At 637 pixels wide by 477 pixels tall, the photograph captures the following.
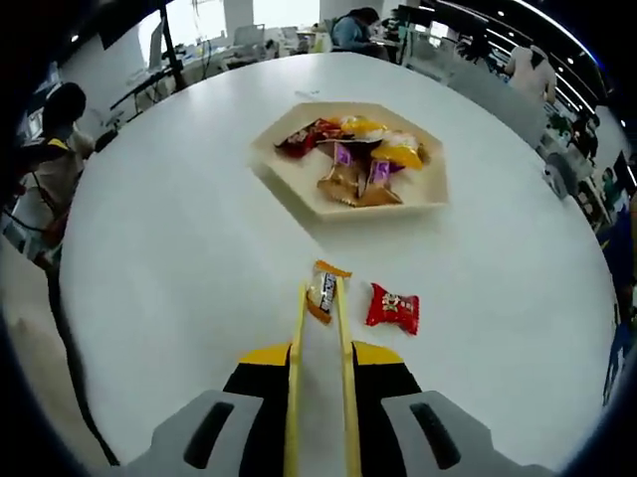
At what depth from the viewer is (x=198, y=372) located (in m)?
0.116

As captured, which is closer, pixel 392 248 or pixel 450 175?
pixel 392 248

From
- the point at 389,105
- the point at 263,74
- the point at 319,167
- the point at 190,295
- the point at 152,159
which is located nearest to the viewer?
the point at 190,295

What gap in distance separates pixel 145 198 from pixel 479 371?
0.406 meters

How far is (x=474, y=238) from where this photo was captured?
181 millimetres

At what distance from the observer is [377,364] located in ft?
0.250

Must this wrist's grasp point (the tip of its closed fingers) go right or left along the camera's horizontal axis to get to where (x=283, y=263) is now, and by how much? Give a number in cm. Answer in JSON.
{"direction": "left", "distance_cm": 4.2}

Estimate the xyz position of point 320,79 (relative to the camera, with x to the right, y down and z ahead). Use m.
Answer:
(-0.003, -0.395, 0.386)

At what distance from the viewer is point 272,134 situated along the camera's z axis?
203mm

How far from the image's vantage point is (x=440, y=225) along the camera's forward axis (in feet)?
0.614

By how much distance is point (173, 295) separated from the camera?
143mm

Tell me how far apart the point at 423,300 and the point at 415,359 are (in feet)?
0.155

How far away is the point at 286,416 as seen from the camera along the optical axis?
0.164 feet

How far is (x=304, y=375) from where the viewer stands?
122 millimetres

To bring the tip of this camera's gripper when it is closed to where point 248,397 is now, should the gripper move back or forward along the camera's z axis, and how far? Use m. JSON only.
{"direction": "back", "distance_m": 0.075}

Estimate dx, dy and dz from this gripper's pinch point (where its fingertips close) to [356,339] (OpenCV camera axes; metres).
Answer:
(0.013, 0.010, 0.008)

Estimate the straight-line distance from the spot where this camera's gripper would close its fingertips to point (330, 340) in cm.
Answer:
1.4

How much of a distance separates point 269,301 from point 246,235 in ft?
0.205

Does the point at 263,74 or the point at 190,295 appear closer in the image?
the point at 190,295

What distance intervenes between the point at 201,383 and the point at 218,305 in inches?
2.53

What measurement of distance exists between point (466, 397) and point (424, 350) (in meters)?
0.066

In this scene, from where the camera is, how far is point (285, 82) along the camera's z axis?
1.218 feet

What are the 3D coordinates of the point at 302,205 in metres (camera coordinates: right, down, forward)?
(-0.019, -0.037, 0.191)

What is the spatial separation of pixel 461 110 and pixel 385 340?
0.589 meters

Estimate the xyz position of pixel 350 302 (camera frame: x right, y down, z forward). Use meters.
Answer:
(0.021, 0.041, 0.149)

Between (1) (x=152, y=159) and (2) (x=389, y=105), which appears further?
(2) (x=389, y=105)

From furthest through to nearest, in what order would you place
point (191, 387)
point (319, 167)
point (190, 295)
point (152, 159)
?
point (152, 159) > point (319, 167) > point (190, 295) > point (191, 387)
